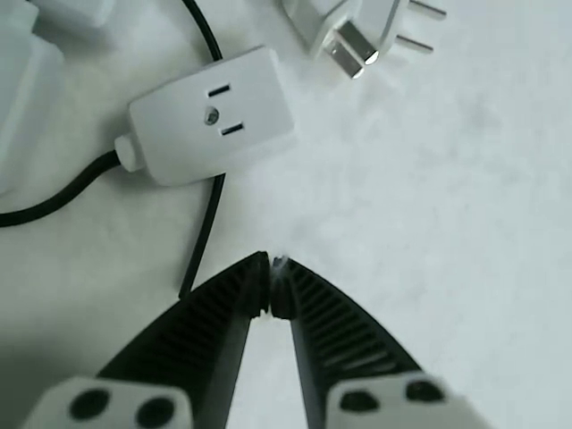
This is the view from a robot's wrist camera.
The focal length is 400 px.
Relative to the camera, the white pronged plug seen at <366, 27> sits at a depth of 14.0 cm.
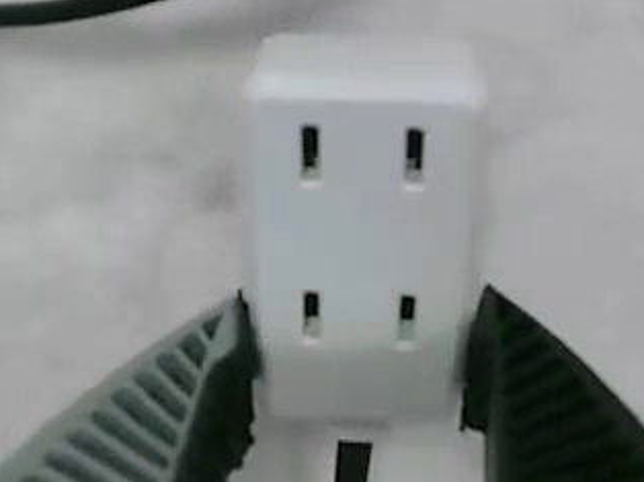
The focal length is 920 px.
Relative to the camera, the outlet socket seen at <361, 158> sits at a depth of 10.3 cm.
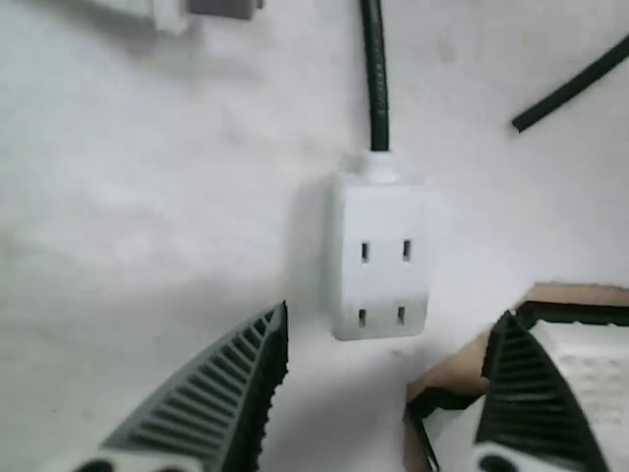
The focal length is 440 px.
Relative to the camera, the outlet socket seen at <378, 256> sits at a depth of 13.6 cm.
